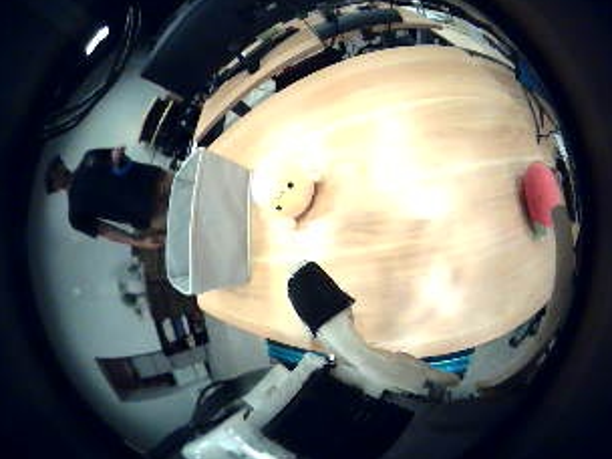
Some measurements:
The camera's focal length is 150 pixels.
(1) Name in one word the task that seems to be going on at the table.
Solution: tidying
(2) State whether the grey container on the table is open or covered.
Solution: open
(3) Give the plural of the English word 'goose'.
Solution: geese
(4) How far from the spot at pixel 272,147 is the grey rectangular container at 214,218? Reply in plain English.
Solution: About 246 millimeters apart.
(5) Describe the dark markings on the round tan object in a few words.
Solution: small black dots like eyes
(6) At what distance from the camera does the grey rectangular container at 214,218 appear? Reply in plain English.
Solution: About 306 millimeters.
